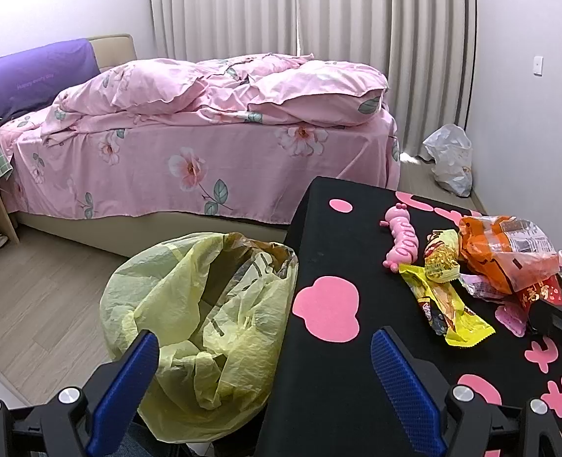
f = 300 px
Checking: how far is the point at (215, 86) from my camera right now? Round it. 73 cm
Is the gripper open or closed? The gripper is open, with its two fingers wide apart.
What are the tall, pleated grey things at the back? They are curtains.
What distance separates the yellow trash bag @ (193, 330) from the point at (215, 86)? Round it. 65 cm
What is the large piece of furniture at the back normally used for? It is a bed, used for sleeping and resting.
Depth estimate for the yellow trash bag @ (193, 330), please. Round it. 32 cm
